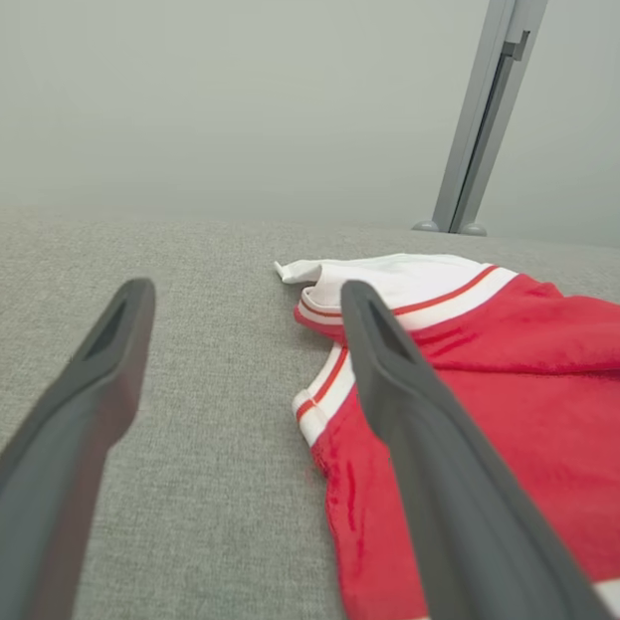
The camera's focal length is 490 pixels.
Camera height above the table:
17.8 centimetres
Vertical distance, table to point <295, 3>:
13.1 centimetres
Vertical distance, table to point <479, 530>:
12.2 centimetres
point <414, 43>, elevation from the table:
9.3 centimetres
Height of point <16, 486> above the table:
11.8 centimetres
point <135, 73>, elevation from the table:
4.5 centimetres
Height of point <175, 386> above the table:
0.0 centimetres
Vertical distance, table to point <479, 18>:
12.4 centimetres
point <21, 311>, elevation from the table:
0.0 centimetres
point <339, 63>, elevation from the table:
6.7 centimetres
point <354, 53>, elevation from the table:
7.9 centimetres
